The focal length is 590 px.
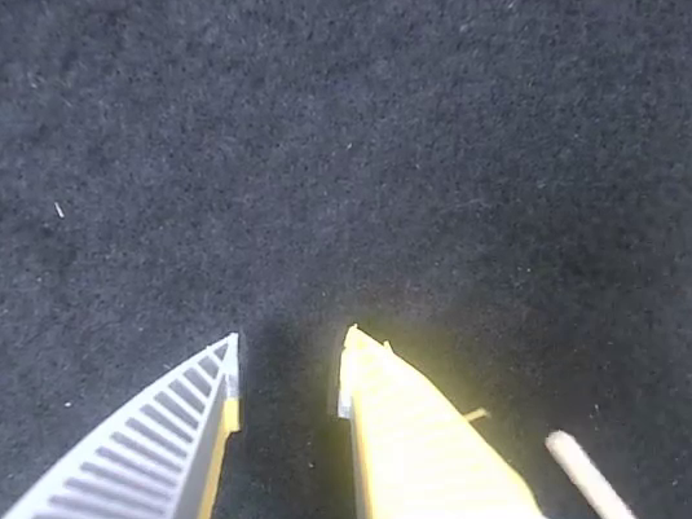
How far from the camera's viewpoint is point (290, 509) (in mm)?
134

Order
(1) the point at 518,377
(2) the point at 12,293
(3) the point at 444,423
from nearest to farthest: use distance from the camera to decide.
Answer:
(3) the point at 444,423 < (2) the point at 12,293 < (1) the point at 518,377

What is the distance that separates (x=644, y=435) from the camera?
0.486ft

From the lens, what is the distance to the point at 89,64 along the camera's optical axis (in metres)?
0.125

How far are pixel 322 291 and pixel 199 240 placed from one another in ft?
0.099

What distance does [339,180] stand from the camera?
13.5cm

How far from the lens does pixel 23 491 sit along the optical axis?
0.125m

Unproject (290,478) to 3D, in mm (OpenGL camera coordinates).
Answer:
(-13, -50, -134)

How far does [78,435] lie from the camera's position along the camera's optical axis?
126mm

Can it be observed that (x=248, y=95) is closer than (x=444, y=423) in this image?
No

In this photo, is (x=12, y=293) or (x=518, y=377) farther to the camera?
(x=518, y=377)

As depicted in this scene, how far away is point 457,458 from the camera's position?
9.2 cm

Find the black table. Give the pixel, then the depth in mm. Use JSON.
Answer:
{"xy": [295, 122], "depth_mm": 133}

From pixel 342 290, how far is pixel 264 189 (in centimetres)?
2.9

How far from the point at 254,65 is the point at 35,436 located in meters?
0.095

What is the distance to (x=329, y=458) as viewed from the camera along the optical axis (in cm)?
13.5

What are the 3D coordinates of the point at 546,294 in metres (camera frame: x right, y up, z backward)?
(0.048, -0.008, -0.144)

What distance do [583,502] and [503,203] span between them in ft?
0.244
